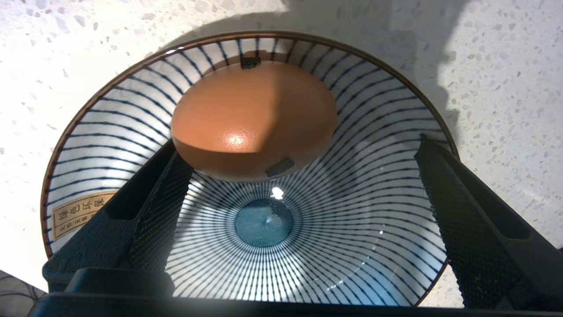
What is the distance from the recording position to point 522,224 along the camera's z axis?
7.9 centimetres

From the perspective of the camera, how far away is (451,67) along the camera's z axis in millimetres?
136

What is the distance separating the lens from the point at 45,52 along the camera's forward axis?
11.8 centimetres

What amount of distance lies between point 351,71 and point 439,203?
6.2 cm

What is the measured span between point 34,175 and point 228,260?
0.105 m

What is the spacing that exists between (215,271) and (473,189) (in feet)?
0.416

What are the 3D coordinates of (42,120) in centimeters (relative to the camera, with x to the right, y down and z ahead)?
(-10.9, -1.8, 12.9)

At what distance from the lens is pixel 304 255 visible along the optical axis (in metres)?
0.162

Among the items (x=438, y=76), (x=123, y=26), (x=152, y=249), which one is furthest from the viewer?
(x=438, y=76)

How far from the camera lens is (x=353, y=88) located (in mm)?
125

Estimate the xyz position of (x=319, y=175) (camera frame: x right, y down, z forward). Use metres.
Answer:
(0.019, 0.008, 0.145)

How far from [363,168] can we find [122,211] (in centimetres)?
10.8

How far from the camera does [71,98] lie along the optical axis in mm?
127

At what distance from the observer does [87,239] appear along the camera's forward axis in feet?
0.236

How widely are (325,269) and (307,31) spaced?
4.95 inches

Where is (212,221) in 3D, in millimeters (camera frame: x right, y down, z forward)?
(-36, 32, 145)

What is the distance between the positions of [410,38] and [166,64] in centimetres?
10.7

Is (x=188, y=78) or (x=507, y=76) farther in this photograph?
(x=507, y=76)

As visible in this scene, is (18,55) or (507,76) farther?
(507,76)

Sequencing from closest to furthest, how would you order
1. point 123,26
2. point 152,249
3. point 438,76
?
point 152,249 < point 123,26 < point 438,76

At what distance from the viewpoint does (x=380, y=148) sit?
0.140 meters

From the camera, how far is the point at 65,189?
119mm

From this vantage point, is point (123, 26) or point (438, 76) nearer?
point (123, 26)
